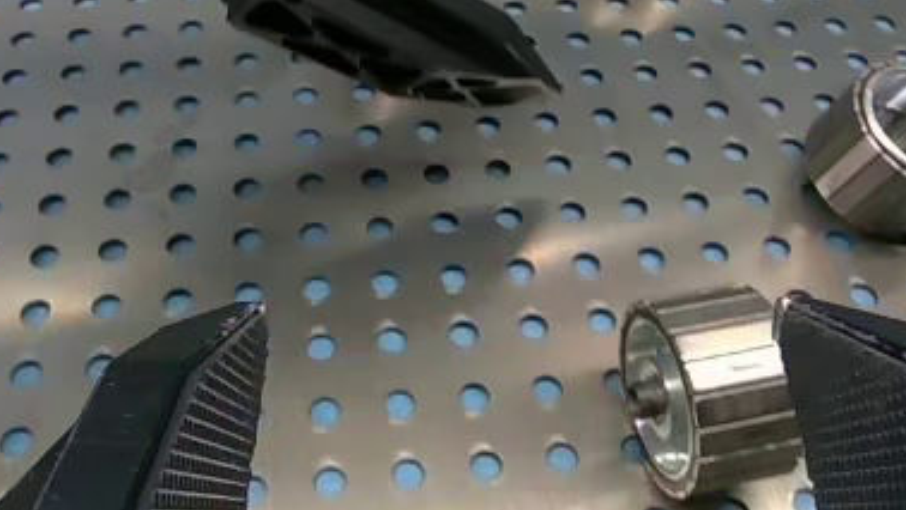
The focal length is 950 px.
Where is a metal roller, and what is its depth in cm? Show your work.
Pixel: (705, 389)
Edges: (686, 295), (726, 487)
Size in pixels = √((726 - 686)² + (487 - 295)²) = 196 px
True size ≈ 3.4 cm
Depth = focal length · true size / size in pixels = 950 · 3.4 / 196 = 16.5 cm
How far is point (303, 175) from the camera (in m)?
0.231
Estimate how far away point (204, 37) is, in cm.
26.4
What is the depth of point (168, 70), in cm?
25.5
